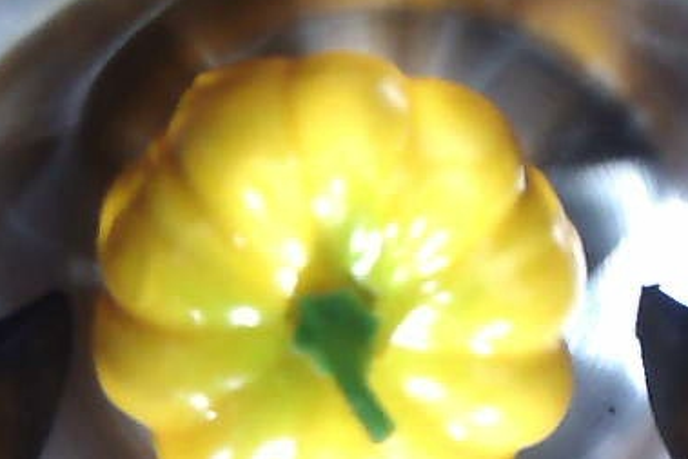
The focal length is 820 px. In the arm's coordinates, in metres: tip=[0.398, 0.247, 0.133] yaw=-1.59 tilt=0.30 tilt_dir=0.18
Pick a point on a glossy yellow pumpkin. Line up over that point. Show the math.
Glossy yellow pumpkin: at (336, 392)
Going straight down, the gripper lands at: (360, 315)
Error right in the picture ≈ -0.003 m
Error up in the picture ≈ -0.008 m
Picture right, in the arm's axes = (cos(yaw), sin(yaw)) = (cos(-1.59), sin(-1.59)) = (-0.019, -1.000)
Picture up, in the arm's axes = (-sin(yaw), cos(yaw)) = (1.000, -0.019)
Move = error right × picture right + error up × picture up = -0.003 × (-0.019, -1.000) + (-0.008) × (1.000, -0.019) = (-0.008, 0.003) m
Goal = tip + move = (0.398, 0.247) + (-0.008, 0.003) = (0.390, 0.250) m
Length of the move = √((-0.008)² + 0.003²) = 0.009 m
Lined up already (within 0.02 m)? 0.009 < 0.02, so yes
